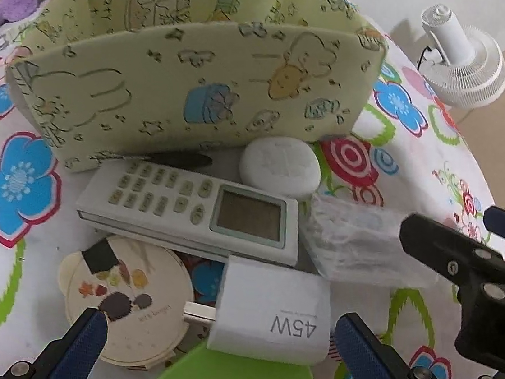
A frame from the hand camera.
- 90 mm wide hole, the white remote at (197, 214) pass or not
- yes
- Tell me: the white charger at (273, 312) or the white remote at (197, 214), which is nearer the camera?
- the white charger
